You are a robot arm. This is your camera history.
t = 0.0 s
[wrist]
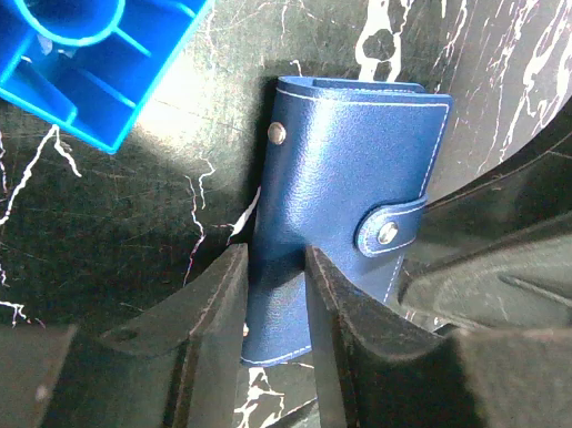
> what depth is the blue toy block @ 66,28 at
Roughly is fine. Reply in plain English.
Depth: 6 centimeters.
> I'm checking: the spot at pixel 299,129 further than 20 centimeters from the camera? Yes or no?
No
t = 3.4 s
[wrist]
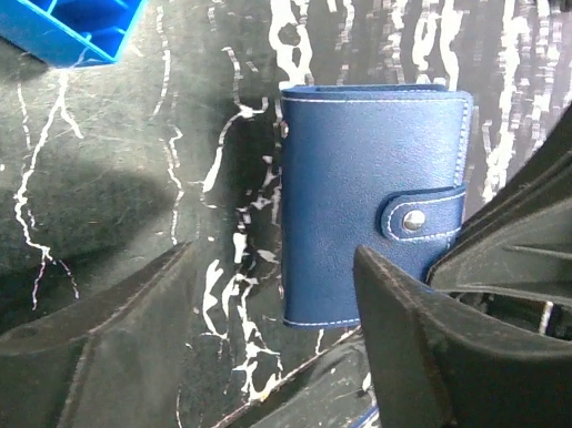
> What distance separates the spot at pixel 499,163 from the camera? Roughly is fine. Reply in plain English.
I'd estimate 44 centimeters.
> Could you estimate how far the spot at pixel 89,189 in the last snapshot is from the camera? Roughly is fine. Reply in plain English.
I'd estimate 15 centimeters.
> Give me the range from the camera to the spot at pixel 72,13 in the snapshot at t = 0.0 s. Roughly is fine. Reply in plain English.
6 centimeters.
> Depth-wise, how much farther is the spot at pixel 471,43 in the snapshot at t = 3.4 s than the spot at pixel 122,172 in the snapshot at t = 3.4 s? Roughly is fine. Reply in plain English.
Around 19 centimeters deeper.
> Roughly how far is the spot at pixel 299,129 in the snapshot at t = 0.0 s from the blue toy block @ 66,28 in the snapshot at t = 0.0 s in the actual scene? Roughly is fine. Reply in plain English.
Estimated: 7 centimeters.
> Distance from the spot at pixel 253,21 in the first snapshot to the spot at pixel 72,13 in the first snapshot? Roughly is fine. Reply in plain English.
I'd say 6 centimeters.
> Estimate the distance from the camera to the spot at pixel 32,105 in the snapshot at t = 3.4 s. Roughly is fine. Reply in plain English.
About 13 centimeters from the camera.
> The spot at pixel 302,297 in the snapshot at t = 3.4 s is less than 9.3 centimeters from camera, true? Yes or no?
No
